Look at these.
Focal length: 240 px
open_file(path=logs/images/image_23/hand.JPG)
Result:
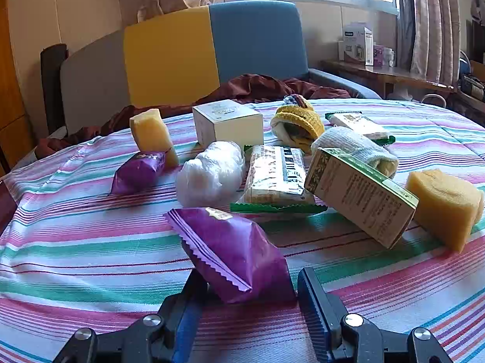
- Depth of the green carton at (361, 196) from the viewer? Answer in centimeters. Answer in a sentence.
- The distance from the camera to the green carton at (361, 196) comes out to 13.5 centimetres.
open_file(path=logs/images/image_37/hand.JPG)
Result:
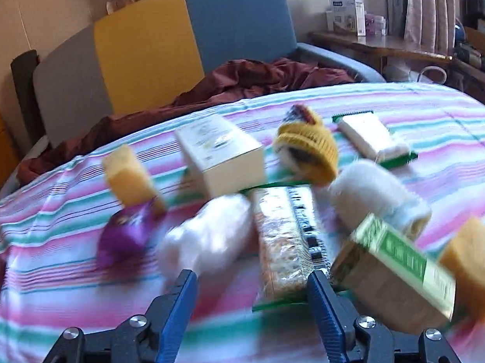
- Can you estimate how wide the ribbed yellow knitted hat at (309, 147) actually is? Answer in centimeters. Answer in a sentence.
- The breadth of the ribbed yellow knitted hat at (309, 147) is about 6.4 centimetres.
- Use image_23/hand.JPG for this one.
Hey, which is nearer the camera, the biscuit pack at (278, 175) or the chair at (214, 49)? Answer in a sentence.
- Of the biscuit pack at (278, 175) and the chair at (214, 49), nearest the camera position is the biscuit pack.
